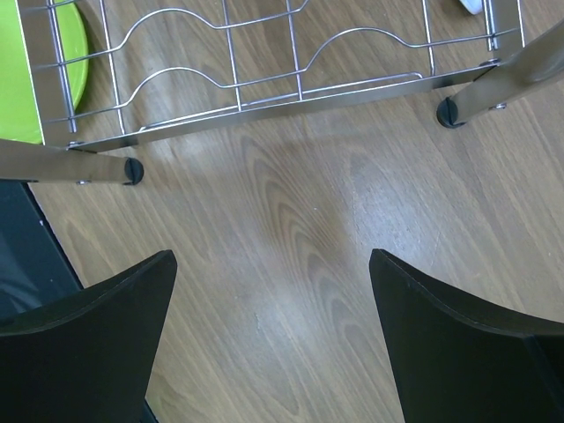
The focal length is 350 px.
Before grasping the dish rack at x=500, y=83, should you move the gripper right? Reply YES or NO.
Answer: YES
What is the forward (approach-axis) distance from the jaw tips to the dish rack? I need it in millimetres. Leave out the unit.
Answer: 87
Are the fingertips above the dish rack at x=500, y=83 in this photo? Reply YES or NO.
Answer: NO
